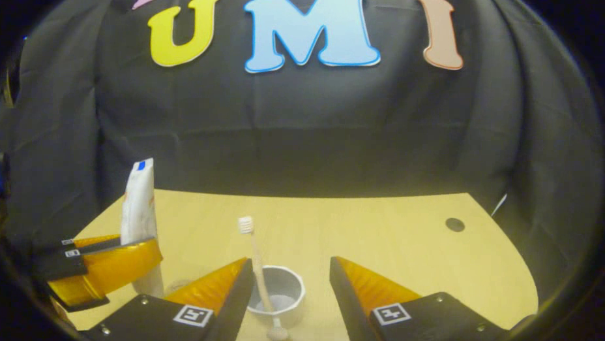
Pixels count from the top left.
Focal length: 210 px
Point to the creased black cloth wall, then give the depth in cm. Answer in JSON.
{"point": [299, 120], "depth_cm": 54}

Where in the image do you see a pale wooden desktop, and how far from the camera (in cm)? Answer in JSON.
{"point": [397, 238], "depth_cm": 37}

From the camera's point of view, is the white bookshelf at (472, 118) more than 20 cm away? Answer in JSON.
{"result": null}

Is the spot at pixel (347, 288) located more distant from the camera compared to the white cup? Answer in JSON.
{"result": false}

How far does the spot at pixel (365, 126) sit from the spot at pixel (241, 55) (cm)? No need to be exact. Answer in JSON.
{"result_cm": 41}

